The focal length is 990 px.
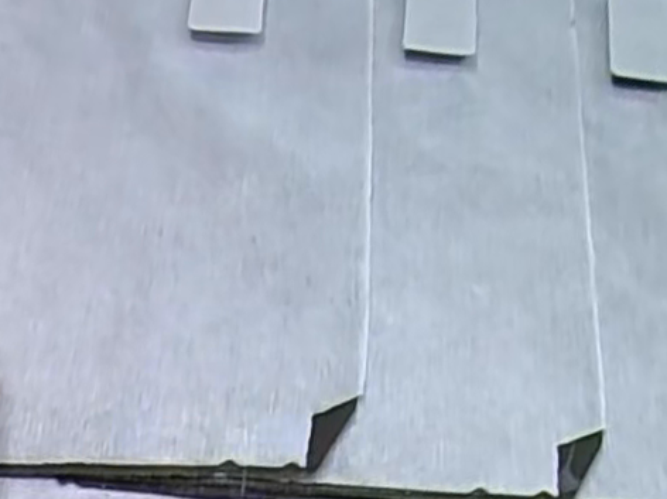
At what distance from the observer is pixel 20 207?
0.223 meters

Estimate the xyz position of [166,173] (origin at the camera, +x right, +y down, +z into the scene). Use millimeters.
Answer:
(-39, -18, 228)

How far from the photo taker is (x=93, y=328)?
0.684ft

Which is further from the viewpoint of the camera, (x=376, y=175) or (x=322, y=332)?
(x=376, y=175)

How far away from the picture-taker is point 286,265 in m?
0.215

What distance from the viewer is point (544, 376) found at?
0.676 ft

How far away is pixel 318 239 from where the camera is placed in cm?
21.9

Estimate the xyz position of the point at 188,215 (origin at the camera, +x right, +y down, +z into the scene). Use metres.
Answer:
(-0.033, -0.008, 0.222)

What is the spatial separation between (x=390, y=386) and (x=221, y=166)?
6.7 cm

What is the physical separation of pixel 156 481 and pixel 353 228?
0.068m

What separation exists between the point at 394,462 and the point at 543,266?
0.057m

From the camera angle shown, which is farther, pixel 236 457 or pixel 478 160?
pixel 478 160

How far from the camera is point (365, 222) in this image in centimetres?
22.2

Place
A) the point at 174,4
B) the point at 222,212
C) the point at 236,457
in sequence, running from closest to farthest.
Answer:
1. the point at 236,457
2. the point at 222,212
3. the point at 174,4

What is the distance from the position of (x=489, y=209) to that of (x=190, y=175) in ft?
0.229

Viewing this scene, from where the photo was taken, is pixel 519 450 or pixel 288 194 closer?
pixel 519 450

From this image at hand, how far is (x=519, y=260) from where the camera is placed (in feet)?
0.719

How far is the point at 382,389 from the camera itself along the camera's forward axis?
7.96 inches

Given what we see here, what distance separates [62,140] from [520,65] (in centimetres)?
11.5

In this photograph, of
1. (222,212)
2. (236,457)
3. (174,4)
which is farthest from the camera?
(174,4)

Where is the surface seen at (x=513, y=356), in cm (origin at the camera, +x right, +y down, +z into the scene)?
(3.8, 2.3, 20.8)

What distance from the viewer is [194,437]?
0.196m

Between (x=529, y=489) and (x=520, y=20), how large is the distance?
126 millimetres
